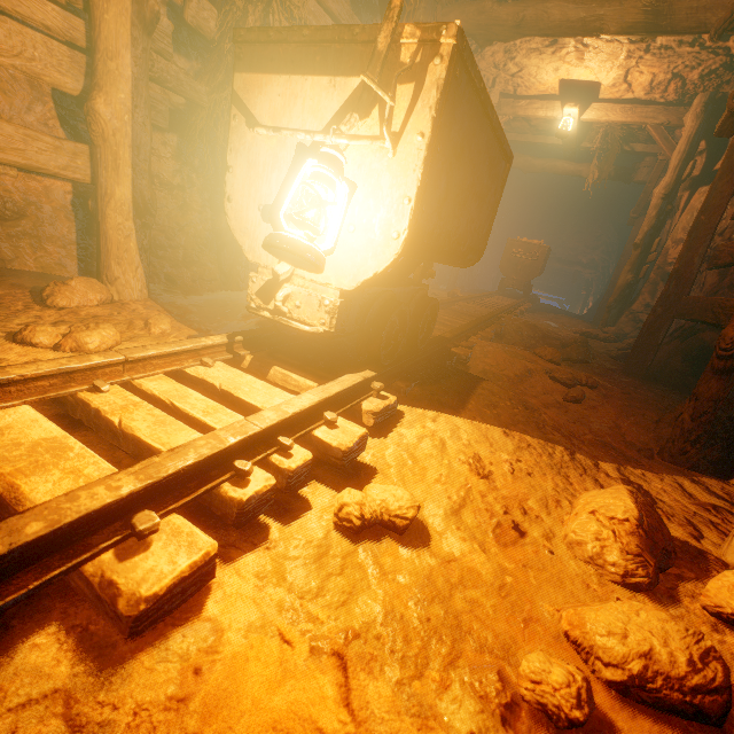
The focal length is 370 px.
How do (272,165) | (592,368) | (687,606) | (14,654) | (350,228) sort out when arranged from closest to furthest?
(14,654) → (687,606) → (350,228) → (272,165) → (592,368)

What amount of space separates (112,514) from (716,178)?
224 inches

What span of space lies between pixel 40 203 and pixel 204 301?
1342mm

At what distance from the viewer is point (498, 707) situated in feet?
2.58

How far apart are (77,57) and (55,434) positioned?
2775 mm

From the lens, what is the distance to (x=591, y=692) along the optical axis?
792 mm

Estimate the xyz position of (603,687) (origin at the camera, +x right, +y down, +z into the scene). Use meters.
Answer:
(0.57, 0.77, 0.88)

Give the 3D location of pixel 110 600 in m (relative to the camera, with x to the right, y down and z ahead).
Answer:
(-0.49, 0.45, 0.70)

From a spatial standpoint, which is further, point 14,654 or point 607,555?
point 607,555

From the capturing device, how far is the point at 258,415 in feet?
4.11

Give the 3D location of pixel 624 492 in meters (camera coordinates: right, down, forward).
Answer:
(0.94, 0.46, 1.34)

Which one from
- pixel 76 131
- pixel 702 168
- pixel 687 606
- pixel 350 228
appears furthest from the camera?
pixel 702 168

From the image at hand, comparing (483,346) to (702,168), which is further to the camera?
(702,168)

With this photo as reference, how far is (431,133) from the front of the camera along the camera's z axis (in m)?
1.31

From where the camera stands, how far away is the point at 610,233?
15.2m

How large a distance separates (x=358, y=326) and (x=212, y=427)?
0.88 metres

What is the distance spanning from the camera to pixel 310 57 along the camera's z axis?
4.78 ft

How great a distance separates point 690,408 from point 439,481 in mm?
1820

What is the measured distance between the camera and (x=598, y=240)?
15812mm

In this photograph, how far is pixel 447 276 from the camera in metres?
13.4

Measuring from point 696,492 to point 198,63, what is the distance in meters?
4.90

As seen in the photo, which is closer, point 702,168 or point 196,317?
point 196,317

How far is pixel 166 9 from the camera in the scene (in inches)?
117
